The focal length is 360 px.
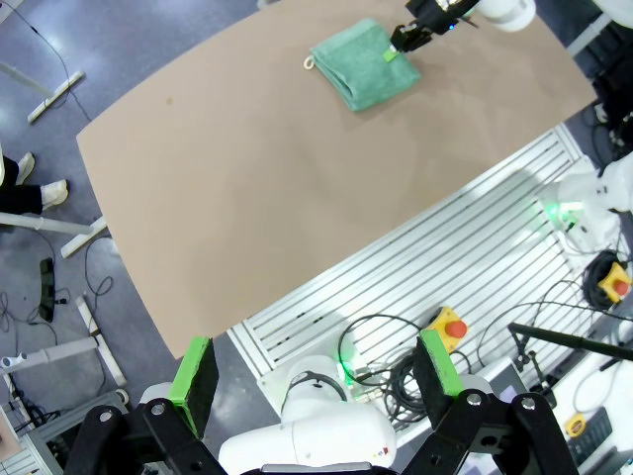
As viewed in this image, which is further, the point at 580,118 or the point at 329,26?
the point at 580,118

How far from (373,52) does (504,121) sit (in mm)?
321

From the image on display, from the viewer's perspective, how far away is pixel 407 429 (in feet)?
2.39

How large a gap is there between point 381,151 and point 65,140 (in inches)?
76.60

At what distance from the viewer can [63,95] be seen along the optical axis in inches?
67.97

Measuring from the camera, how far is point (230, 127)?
707 millimetres

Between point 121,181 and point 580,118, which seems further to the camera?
point 580,118

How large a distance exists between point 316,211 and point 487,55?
1.798ft

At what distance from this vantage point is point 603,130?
154.1 cm

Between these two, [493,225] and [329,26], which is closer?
[329,26]

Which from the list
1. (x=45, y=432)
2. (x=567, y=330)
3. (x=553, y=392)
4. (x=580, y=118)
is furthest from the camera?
(x=580, y=118)

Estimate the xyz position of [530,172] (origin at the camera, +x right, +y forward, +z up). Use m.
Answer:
(0.557, 0.799, 0.184)

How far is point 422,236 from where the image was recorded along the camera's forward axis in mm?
804

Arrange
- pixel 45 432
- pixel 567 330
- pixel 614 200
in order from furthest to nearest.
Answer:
pixel 45 432 > pixel 567 330 > pixel 614 200

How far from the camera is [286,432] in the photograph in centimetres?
42.3

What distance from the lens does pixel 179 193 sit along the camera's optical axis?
2.307 ft

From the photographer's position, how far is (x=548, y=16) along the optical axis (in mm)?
1591

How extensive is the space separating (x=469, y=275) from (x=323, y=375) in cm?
41.3

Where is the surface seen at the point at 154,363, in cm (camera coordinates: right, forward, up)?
(-78.0, 156.2, -58.3)

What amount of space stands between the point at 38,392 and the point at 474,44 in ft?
8.73

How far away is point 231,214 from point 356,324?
1.210ft

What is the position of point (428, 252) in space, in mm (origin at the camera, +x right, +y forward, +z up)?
(263, 801, -21)

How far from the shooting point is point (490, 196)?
0.80m
